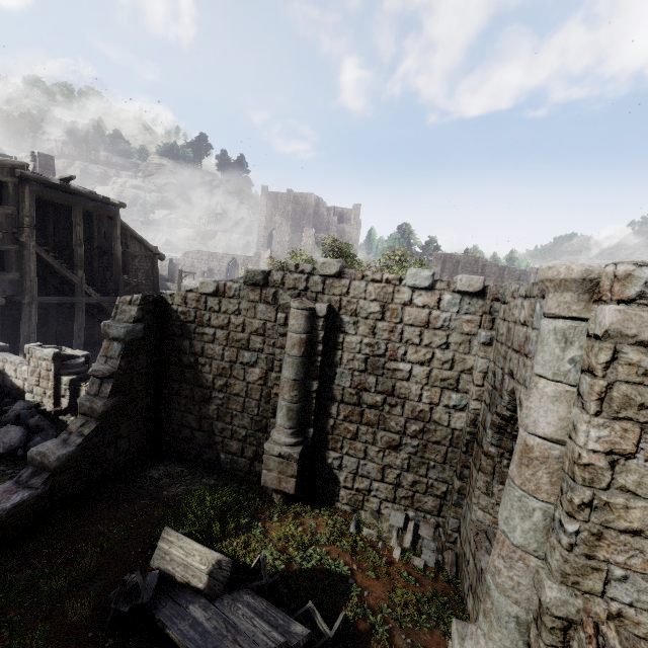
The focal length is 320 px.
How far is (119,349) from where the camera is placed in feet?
29.0

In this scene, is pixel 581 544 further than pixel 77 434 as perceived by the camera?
No

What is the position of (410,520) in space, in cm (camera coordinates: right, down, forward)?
(227, 516, 848)

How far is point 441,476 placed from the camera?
8203 mm

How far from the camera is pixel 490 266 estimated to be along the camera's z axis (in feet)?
141

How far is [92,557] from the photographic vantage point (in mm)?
6621

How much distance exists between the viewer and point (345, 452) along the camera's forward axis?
8.89 m

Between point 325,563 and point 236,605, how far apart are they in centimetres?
226

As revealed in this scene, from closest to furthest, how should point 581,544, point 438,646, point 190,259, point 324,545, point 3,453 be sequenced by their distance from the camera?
point 581,544 < point 438,646 < point 324,545 < point 3,453 < point 190,259

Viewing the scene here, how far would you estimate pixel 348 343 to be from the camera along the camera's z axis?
8.57 metres

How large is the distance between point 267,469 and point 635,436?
25.6ft

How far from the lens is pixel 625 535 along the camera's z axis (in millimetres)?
2861

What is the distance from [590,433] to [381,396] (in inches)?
226

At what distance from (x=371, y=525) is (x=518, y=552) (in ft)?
18.8

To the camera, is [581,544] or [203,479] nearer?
[581,544]

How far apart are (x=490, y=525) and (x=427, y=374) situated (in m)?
3.33

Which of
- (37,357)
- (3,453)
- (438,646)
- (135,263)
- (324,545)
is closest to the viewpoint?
(438,646)

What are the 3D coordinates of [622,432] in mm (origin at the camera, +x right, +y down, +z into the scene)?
(2576, 940, 2799)

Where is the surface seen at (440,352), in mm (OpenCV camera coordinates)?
(2875, 709, 7965)

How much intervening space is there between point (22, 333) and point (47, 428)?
720 cm

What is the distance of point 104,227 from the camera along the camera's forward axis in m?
20.3

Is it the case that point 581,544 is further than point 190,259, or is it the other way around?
point 190,259

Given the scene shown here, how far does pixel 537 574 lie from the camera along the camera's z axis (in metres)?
3.32
